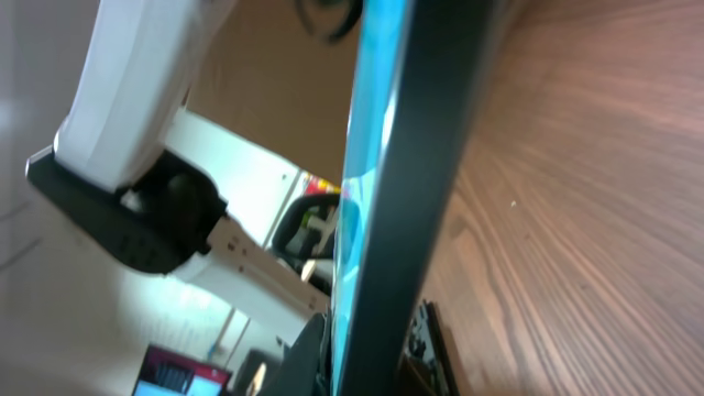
Question: camera to point (552,310) distance pls
Answer in centimeters.
Answer: 35.4

Question: From point (459,48), how far is point (76,355) (centimeters)?
Answer: 444.8

Question: What is the Euclidean distance between point (110,298) and point (631,125) (centimeters)?
Answer: 378.0

